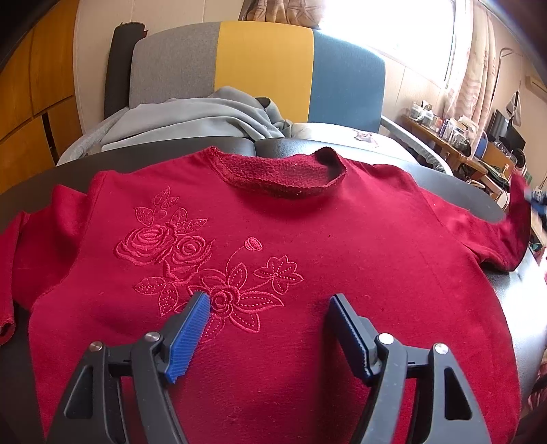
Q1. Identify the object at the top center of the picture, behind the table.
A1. It is a sofa with a backrest in grey, yellow and blue sections.

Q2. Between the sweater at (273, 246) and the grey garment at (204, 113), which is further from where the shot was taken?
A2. grey garment

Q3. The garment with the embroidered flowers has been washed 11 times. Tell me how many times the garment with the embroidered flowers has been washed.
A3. It has been washed 11 times.

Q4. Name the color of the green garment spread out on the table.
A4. Red

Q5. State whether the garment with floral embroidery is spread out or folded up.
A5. Spread out

